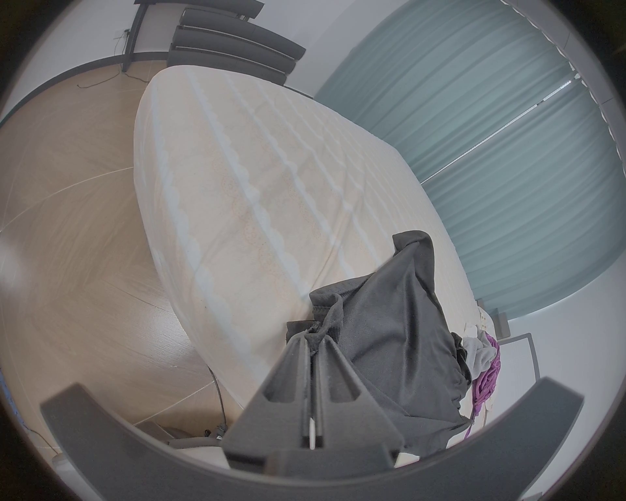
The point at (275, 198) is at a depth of 18 cm.
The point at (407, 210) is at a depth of 49 cm.
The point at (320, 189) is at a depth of 24 cm.
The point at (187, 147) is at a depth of 14 cm.
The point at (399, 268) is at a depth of 25 cm.
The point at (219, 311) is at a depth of 12 cm.
